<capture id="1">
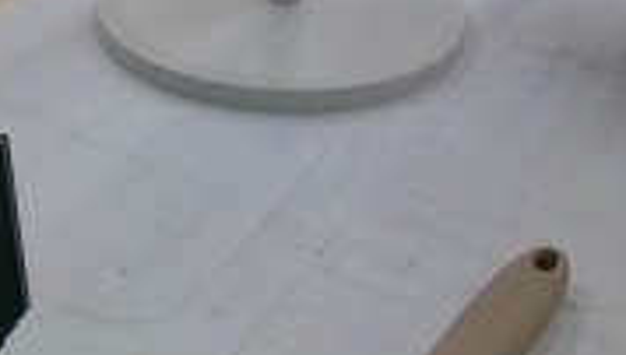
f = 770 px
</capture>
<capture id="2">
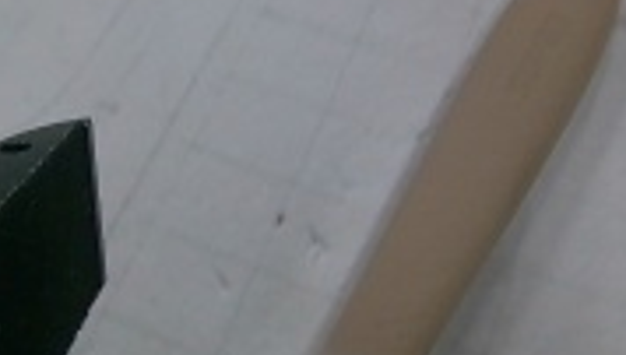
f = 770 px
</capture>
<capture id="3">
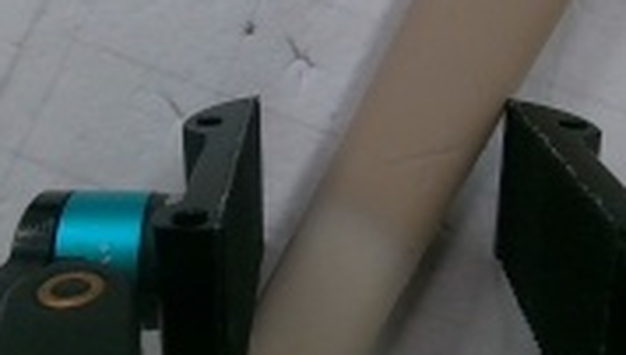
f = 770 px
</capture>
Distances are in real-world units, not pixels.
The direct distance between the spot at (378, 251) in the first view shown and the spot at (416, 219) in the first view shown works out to one inch.
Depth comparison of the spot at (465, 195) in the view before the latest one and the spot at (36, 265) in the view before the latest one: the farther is the spot at (465, 195) in the view before the latest one.
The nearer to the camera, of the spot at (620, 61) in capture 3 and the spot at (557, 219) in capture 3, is the spot at (557, 219) in capture 3.
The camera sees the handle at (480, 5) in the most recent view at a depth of four inches.
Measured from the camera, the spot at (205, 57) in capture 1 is fifteen inches away.
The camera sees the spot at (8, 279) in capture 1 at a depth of three inches.
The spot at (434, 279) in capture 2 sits six inches from the camera.
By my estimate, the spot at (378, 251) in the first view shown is eleven inches from the camera.
